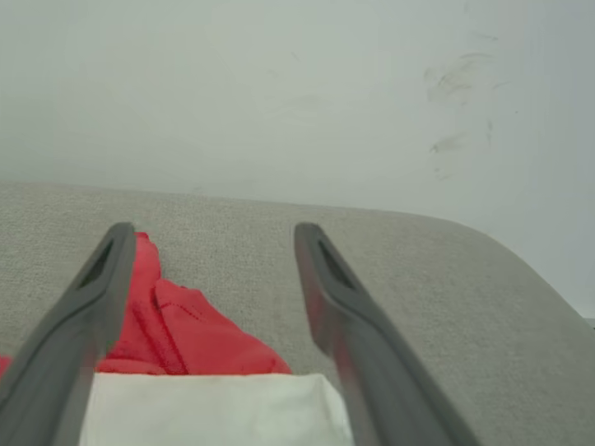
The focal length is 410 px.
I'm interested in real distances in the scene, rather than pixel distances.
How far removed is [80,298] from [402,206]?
631mm

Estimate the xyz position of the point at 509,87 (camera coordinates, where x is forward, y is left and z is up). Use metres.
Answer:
(0.595, -0.278, 0.182)

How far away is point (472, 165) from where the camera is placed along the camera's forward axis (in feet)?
2.141

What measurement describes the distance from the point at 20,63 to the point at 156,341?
1.586 feet

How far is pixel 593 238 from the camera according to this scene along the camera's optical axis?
0.759 meters

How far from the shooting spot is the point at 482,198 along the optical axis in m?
0.686

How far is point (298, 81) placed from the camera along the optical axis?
21.44 inches

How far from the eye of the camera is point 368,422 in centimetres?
6.8

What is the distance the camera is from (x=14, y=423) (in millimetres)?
53

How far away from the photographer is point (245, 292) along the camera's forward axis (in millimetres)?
284

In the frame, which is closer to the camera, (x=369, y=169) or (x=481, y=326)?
(x=481, y=326)

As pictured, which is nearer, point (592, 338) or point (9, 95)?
point (592, 338)

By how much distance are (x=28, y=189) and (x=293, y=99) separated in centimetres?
35.6

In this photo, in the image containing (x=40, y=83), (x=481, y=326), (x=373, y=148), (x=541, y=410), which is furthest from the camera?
(x=373, y=148)

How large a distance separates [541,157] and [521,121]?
0.237ft

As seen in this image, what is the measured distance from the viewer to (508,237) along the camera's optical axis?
73.3 centimetres

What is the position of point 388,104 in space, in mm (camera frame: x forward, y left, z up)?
(580, -121, 163)

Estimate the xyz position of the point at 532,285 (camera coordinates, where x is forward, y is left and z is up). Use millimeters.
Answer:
(389, -197, -53)

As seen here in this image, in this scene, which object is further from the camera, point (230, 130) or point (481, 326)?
point (230, 130)

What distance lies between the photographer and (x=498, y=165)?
0.659 metres

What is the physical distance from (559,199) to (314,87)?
0.433 metres

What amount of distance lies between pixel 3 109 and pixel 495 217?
767mm

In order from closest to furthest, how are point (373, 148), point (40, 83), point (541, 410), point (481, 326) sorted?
1. point (541, 410)
2. point (481, 326)
3. point (40, 83)
4. point (373, 148)
